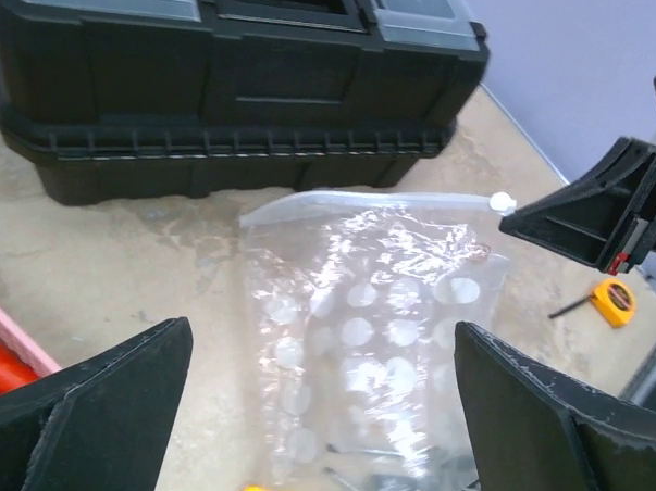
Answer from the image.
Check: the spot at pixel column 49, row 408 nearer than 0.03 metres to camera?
no
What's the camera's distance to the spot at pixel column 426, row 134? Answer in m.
0.486
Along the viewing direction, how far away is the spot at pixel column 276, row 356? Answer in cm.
44.9
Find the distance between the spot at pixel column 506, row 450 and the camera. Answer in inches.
3.9
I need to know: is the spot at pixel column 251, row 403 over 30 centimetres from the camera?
yes
